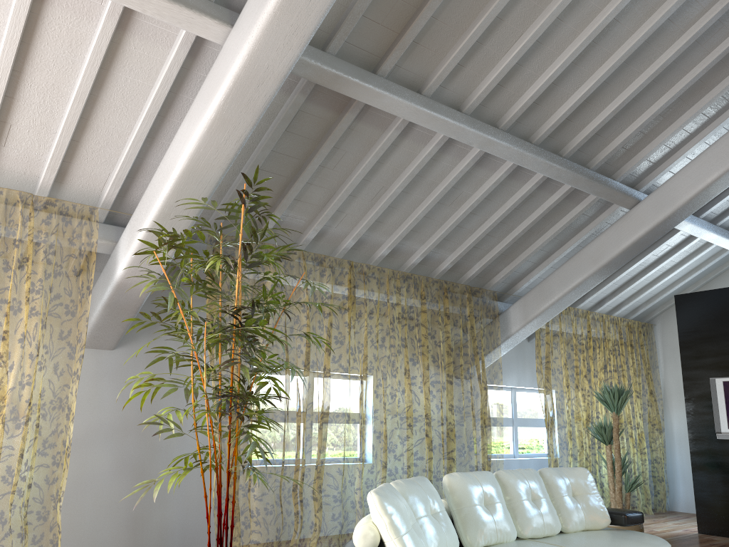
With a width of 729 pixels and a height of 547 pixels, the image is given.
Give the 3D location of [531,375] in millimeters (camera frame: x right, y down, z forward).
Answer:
(2289, 1401, 8656)

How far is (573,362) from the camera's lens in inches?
549

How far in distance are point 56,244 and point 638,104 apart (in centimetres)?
886

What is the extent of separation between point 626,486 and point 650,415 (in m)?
15.7

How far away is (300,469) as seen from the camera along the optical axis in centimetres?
964

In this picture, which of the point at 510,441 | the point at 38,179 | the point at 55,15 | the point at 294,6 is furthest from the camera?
the point at 510,441

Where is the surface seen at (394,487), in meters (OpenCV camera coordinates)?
(0.15, 1.08, 3.18)

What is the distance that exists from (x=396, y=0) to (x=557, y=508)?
3.49m

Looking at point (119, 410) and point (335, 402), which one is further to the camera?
point (335, 402)

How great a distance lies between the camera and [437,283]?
11585 mm

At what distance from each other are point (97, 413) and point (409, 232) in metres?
3.16

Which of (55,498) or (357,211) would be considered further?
(55,498)

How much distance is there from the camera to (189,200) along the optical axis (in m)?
4.13

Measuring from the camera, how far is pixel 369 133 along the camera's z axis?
16.0ft

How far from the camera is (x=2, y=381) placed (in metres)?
15.2

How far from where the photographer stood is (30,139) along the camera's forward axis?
4121 millimetres

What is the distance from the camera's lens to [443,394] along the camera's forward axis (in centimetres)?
989

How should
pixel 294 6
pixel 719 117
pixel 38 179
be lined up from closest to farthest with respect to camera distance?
pixel 294 6
pixel 38 179
pixel 719 117

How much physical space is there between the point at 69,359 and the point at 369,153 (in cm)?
734

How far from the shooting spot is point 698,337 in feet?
23.2

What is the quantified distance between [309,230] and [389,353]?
417cm

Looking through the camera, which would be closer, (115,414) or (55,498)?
(115,414)

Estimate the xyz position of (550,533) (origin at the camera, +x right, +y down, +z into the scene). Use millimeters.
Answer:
(1191, 1664, 4038)
